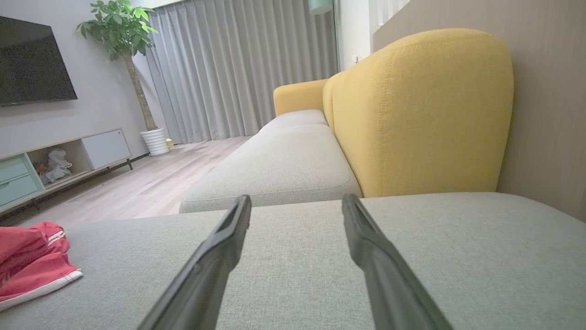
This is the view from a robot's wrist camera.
**Question:** which of point (67, 30) and point (96, 252) does the camera see from farther away
**Answer:** point (67, 30)

**Question:** depth from camera for point (509, 46)
**Answer:** 18.7 in

**Question:** depth from camera for point (178, 137)
**Answer:** 157.0 in

**Question:** Which one is more in the foreground, point (231, 236) or point (118, 58)?
**Answer:** point (231, 236)

**Question:** dist point (375, 270) to point (96, 252)?
**Answer:** 19.4 in

**Question:** At what distance from the camera does point (375, 270) appear?
**Answer:** 2.9 in

**Question:** If you measured straight from point (178, 137) to point (231, 236) with a ruler, what would you get?
**Answer:** 176.1 in

